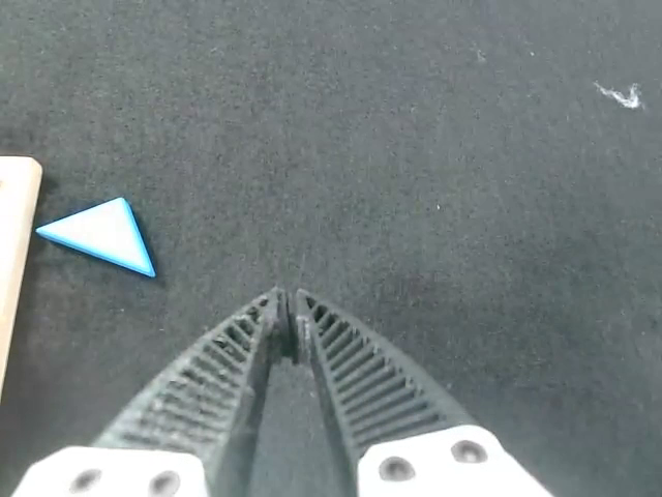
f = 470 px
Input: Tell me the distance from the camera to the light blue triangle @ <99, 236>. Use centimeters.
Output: 18.1
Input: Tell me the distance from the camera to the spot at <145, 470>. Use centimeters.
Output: 7.4
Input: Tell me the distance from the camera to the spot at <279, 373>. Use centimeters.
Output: 17.5
